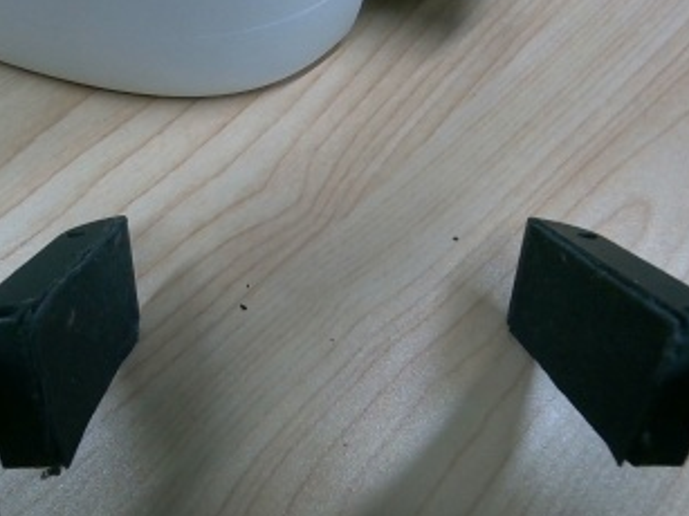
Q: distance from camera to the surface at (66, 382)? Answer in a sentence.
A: Seen from the camera, the surface at (66, 382) lies at a depth of 0.064 meters.
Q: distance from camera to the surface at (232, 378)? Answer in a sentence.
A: Seen from the camera, the surface at (232, 378) lies at a depth of 0.095 meters.
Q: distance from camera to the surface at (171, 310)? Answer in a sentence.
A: Seen from the camera, the surface at (171, 310) lies at a depth of 0.099 meters.
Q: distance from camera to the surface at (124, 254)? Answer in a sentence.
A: Seen from the camera, the surface at (124, 254) lies at a depth of 0.081 meters.
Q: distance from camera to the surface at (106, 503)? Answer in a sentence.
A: Seen from the camera, the surface at (106, 503) lies at a depth of 0.083 meters.
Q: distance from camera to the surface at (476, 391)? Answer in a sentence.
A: Seen from the camera, the surface at (476, 391) lies at a depth of 0.099 meters.
